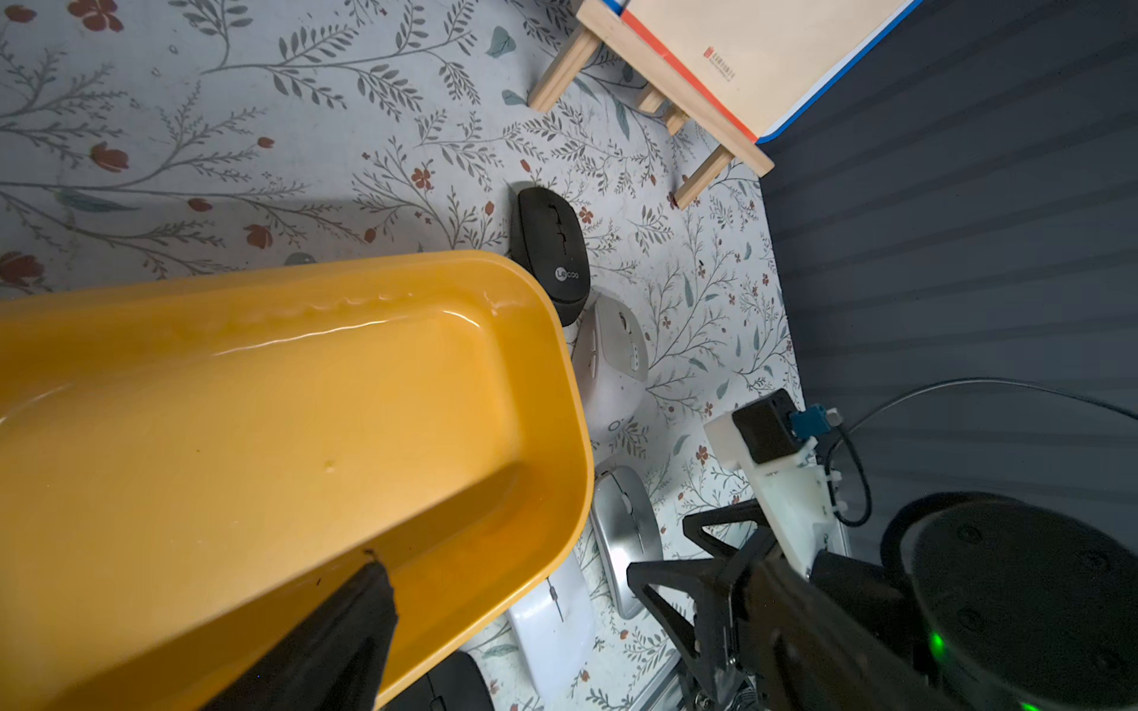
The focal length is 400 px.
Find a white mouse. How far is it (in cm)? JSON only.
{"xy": [610, 354], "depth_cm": 28.4}
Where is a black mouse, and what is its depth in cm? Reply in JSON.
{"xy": [547, 240], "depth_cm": 27.7}
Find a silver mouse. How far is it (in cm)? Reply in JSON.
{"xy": [622, 514], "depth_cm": 30.2}
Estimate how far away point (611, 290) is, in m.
0.345
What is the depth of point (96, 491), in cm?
15.5
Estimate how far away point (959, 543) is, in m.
0.139
